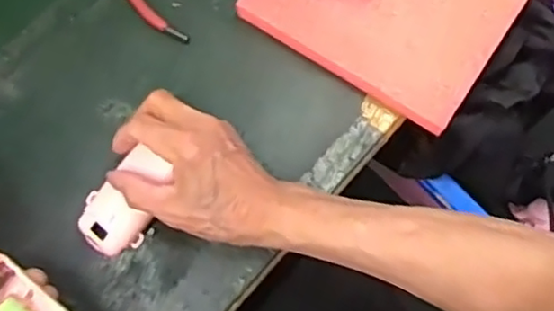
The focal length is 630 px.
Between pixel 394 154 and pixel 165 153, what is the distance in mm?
302

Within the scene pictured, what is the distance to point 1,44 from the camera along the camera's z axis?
0.516 meters

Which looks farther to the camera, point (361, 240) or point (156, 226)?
point (156, 226)

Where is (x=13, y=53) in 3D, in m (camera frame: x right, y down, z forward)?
(-0.219, -0.085, 0.515)

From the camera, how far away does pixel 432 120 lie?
49.4 centimetres

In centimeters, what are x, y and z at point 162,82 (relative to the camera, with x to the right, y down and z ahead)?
(-9.3, -6.0, 50.7)

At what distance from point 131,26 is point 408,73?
23.3 cm

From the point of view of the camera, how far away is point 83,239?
473 mm

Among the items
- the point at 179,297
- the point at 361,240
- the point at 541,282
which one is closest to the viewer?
the point at 541,282

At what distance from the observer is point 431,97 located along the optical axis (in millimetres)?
498

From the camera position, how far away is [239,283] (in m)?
0.475

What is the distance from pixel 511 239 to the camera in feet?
1.226

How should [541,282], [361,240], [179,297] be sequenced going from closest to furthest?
[541,282]
[361,240]
[179,297]

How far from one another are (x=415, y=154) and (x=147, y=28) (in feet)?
0.993

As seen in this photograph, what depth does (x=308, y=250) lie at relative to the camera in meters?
0.434

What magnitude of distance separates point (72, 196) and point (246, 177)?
0.456ft

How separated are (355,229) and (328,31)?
177 mm

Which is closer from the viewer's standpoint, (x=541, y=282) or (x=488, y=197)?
(x=541, y=282)

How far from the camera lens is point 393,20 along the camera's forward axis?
1.692 feet

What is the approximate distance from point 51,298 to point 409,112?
292 millimetres

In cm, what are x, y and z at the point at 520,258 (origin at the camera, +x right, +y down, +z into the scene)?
(13.7, 5.7, 36.7)

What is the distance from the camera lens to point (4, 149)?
0.500 metres

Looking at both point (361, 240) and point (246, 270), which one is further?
point (246, 270)
